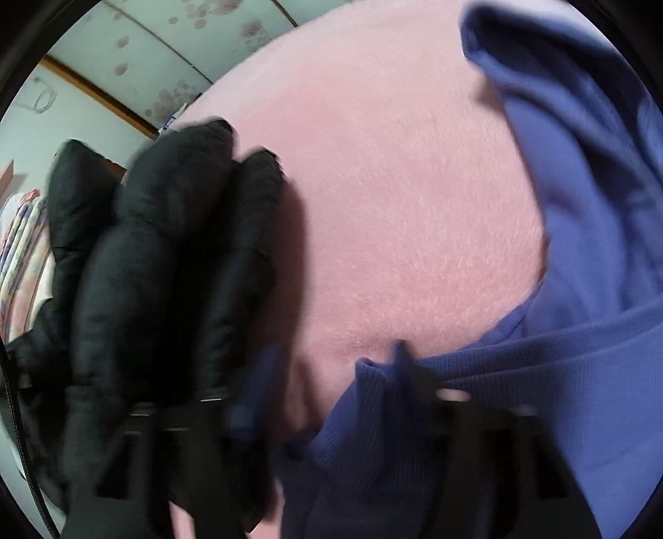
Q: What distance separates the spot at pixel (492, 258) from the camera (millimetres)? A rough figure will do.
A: 114 mm
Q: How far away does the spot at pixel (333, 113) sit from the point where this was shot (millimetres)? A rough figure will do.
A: 225 mm
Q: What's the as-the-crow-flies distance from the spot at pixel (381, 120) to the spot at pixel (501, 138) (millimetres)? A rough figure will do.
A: 103 mm
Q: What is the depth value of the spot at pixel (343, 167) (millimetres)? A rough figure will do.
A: 188 mm
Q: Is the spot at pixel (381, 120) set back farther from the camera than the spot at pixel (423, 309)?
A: yes
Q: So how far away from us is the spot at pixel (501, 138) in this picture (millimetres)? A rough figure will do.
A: 126 mm
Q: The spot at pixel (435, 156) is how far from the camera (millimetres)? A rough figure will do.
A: 149 mm
